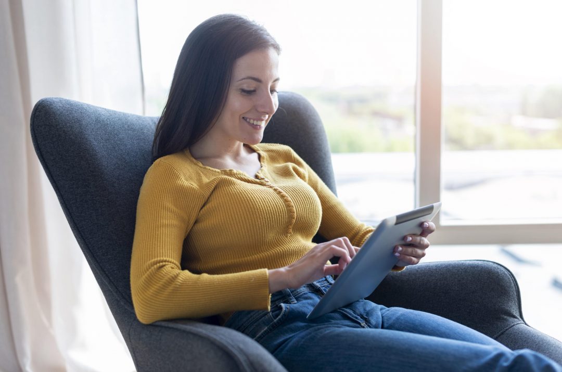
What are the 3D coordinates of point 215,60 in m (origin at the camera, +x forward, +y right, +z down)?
(1.25, -0.16, -0.30)

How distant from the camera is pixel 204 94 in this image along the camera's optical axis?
1271 mm

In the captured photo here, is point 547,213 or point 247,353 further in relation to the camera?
point 547,213

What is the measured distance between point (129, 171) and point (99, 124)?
13cm

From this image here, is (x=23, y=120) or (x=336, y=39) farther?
(x=336, y=39)

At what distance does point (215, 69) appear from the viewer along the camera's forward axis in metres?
1.25

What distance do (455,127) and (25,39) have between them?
1.60 meters

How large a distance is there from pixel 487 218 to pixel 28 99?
173 centimetres

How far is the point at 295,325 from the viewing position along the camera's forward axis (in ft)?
3.59

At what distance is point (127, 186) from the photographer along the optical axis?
1221 mm

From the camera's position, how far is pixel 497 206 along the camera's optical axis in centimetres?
225

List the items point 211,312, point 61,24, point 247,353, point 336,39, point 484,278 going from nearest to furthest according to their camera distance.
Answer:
point 247,353 → point 211,312 → point 484,278 → point 61,24 → point 336,39

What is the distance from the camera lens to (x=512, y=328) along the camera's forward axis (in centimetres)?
126

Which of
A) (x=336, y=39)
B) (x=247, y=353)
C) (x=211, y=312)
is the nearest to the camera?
(x=247, y=353)

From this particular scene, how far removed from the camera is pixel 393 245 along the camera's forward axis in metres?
1.16

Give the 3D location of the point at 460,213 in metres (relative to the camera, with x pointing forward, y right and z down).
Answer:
(2.19, 0.75, 0.11)

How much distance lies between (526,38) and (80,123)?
5.50 feet

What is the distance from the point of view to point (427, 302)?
4.46 ft

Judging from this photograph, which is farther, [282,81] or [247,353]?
[282,81]

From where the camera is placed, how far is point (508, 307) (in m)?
1.29

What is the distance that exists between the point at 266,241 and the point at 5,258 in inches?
39.1

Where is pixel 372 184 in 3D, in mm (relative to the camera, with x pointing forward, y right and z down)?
(2287, 400, -5)

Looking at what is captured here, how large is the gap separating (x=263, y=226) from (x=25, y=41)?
1051 mm
